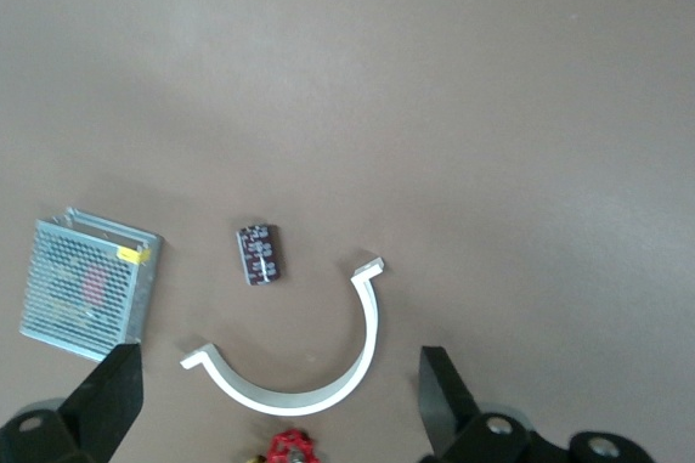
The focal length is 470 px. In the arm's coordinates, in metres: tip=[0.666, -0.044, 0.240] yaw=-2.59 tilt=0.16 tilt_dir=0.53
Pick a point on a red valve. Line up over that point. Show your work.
Red valve: at (294, 461)
Going straight down, the gripper lands at: (342, 241)
Error right in the image ≈ -0.042 m
Error up in the image ≈ -0.188 m
Image right, in the arm's axes = (cos(yaw), sin(yaw)) = (cos(-2.59), sin(-2.59)) = (-0.852, -0.524)
Image up, in the arm's axes = (-sin(yaw), cos(yaw)) = (0.524, -0.852)
Move = error right × image right + error up × image up = -0.042 × (-0.852, -0.524) + (-0.188) × (0.524, -0.852) = (-0.063, 0.182) m
Goal = tip + move = (0.666, -0.044) + (-0.063, 0.182) = (0.603, 0.138) m
Length of the move = √((-0.063)² + 0.182²) = 0.193 m
Lined up before the move (within 0.02 m)? 0.193 ≥ 0.02, so no
